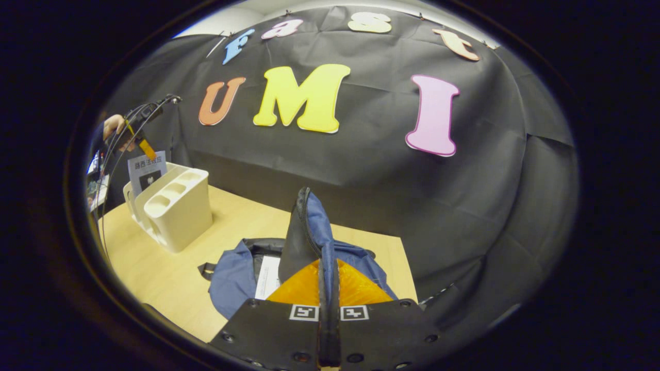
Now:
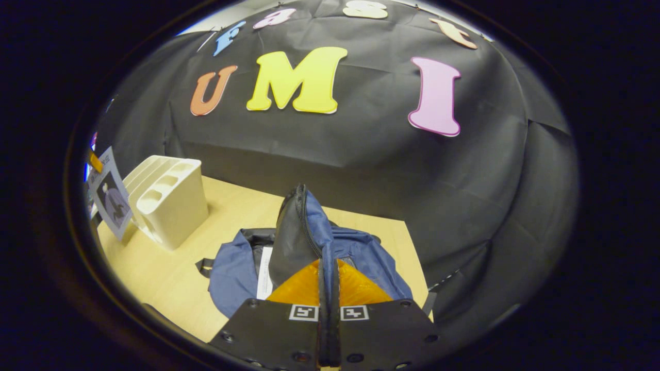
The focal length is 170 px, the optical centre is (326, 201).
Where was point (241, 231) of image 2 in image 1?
[243, 240]
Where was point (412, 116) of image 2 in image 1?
[409, 137]
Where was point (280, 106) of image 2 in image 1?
[285, 123]
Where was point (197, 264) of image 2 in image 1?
[199, 267]
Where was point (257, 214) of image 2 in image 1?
[258, 225]
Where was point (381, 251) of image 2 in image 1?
[374, 265]
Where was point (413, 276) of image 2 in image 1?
[404, 290]
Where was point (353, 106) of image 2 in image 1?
[354, 126]
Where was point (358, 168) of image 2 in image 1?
[356, 186]
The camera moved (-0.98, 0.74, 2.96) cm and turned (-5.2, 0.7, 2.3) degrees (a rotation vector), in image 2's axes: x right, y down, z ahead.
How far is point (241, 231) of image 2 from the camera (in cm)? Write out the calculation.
In image 1: (243, 240)
Lens distortion: too large to triangulate
Depth ~ 38.1 cm
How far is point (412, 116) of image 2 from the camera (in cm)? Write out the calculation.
In image 1: (409, 137)
Lens distortion: too large to triangulate
Depth ~ 36.5 cm
